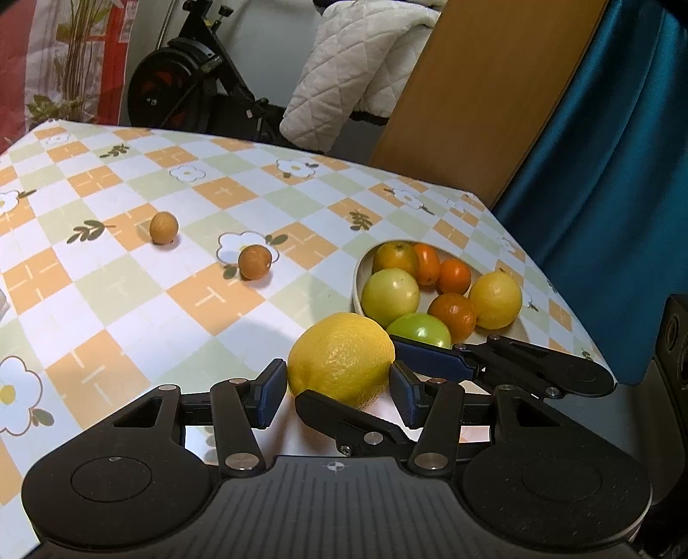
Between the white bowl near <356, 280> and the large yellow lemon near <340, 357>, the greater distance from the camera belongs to the white bowl.
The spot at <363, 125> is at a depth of 994 millimetres.
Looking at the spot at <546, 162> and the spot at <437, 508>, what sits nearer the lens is the spot at <437, 508>.
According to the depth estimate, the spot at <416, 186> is 547 millimetres from the camera.
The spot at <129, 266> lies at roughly 215 millimetres from the camera.
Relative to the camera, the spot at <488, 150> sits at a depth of 611 millimetres.
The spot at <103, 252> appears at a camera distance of 212 millimetres.
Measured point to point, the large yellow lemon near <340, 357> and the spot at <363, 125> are 1041 millimetres apart.
